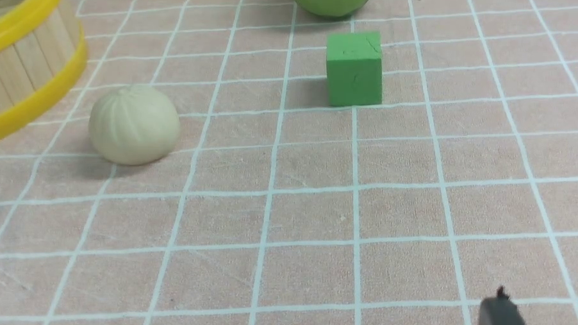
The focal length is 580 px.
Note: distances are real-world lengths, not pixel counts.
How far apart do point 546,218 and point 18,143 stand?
12.93 inches

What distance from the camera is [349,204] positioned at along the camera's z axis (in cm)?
31.4

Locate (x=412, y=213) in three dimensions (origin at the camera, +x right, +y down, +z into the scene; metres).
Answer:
(0.065, 0.027, 0.303)

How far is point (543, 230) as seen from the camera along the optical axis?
0.282 metres

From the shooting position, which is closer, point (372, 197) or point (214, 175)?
point (372, 197)

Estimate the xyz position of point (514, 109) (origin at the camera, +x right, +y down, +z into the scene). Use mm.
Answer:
(141, -33, 359)

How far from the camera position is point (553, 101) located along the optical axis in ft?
1.180

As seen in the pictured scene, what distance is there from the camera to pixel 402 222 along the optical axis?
299 millimetres

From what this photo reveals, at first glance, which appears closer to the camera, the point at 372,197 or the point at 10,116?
the point at 372,197

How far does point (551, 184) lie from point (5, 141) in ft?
1.120

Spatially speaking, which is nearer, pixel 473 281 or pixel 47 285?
pixel 473 281

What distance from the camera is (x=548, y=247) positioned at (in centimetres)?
27.4

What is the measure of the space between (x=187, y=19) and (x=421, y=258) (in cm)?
31.9

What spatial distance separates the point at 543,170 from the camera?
1.032ft

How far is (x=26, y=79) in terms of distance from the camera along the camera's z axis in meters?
0.405

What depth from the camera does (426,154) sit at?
337mm

